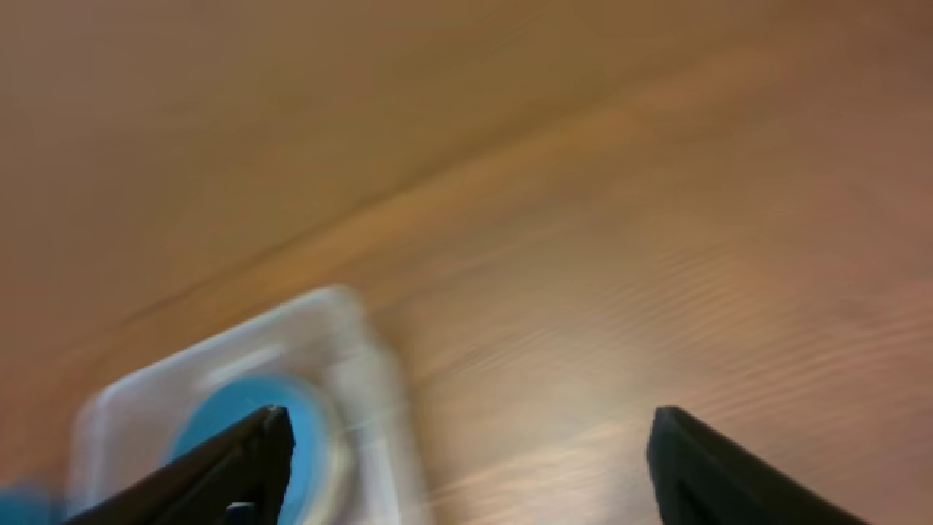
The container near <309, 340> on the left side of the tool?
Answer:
yes
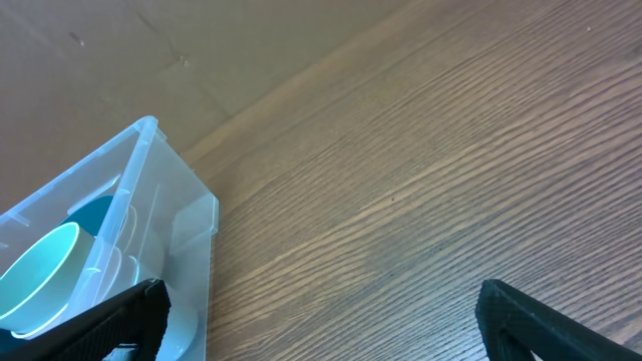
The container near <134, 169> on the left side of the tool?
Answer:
yes
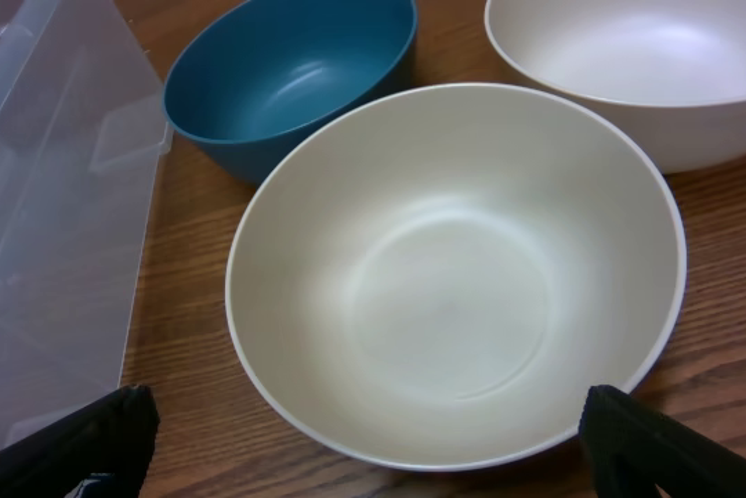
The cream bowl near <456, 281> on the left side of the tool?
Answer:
no
